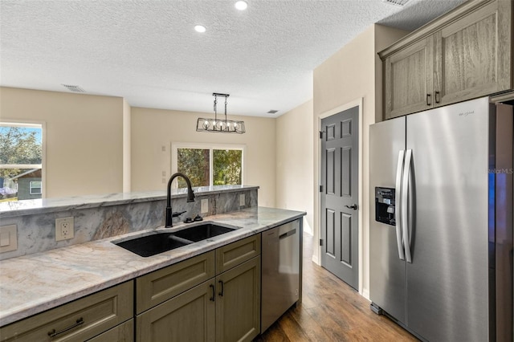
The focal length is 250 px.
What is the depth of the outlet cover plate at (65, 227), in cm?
140.8
